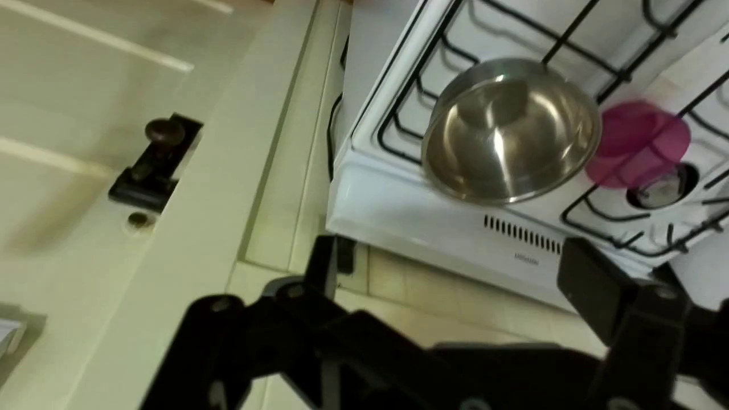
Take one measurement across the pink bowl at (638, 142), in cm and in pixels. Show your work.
Physical span: about 10.5 cm
Edge pixels: (626, 188), (654, 104)
Span in the image = sqrt((654 - 626)^2 + (188 - 104)^2) = 89 px
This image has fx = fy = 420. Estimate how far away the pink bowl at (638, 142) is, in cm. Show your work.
Distance from the camera = focal length * physical span / span in the image = 420 * 10.5 / 89 = 49.6 cm
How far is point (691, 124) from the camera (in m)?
0.540
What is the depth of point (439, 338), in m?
0.600
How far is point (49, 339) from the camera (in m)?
0.482
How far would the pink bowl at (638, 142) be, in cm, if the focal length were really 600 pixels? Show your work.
Distance from the camera = focal length * physical span / span in the image = 600 * 10.5 / 89 = 70.8 cm
